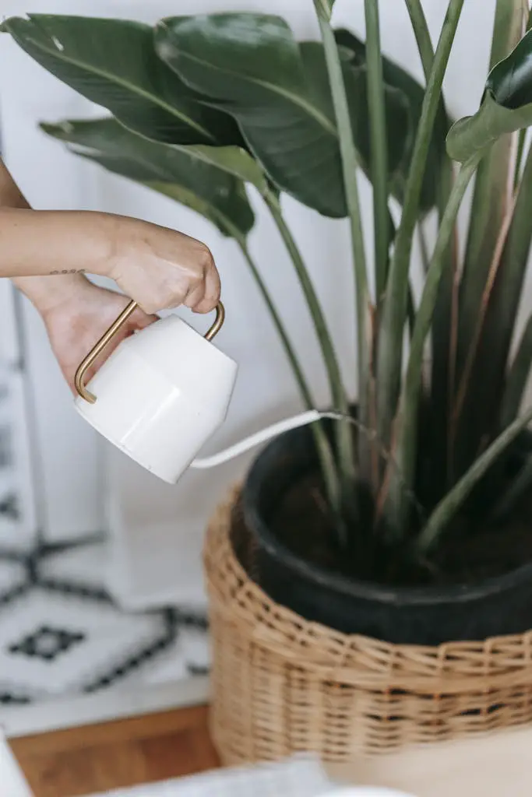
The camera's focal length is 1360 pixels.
how long is the gold metal handle located at <110, 335>
In feet, please. Use a full sentence. Answer: The object referred to as the gold metal handle located at <110, 335> is roughly 0.5ft long.
The large green leaf located at <270, 97> and the gold metal handle located at <110, 335>: distance (feet)? Use a full sentence. Answer: The large green leaf located at <270, 97> and the gold metal handle located at <110, 335> sit about 1.4ft from each other.
How far away does the large green leaf located at <270, 97> sit from the point where this was shot (feet)? Use a full sentence. Answer: The estimated depth of the large green leaf located at <270, 97> from the camera is 4.9ft.
